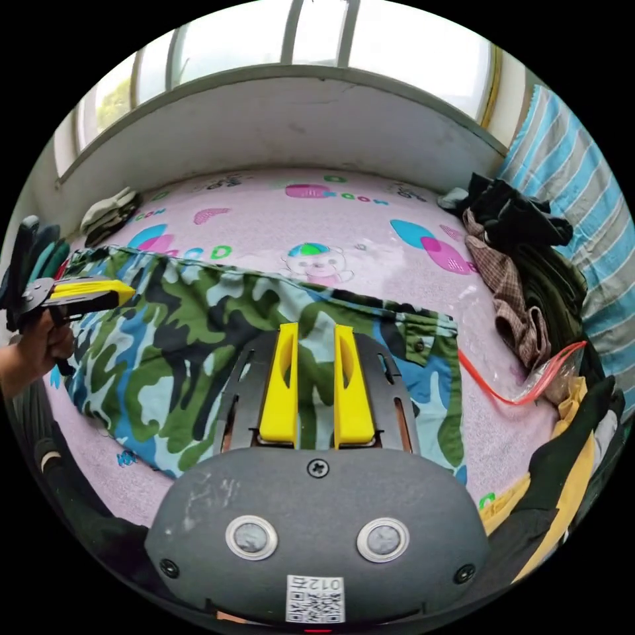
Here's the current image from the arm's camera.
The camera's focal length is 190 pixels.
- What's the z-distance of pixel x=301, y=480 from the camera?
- 41 mm
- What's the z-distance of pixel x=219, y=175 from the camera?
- 654 mm
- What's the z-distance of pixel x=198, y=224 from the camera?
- 417 mm
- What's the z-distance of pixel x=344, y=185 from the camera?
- 605 mm
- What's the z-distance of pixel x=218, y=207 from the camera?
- 468 mm
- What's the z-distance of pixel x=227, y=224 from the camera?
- 415 mm
